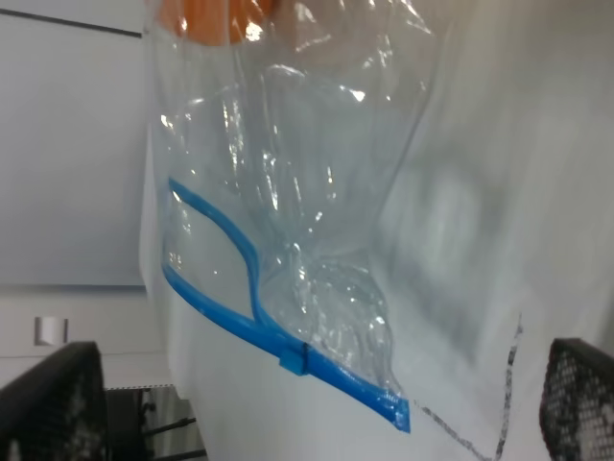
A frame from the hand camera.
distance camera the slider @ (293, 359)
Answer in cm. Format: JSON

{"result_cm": 19.4}

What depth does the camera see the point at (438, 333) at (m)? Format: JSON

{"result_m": 0.184}

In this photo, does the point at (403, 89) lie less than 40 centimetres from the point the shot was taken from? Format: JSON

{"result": true}

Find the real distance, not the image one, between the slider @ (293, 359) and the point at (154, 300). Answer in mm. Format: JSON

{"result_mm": 597}

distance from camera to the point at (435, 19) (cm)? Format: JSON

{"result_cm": 19.6}

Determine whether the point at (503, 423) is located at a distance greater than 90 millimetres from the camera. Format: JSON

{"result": true}

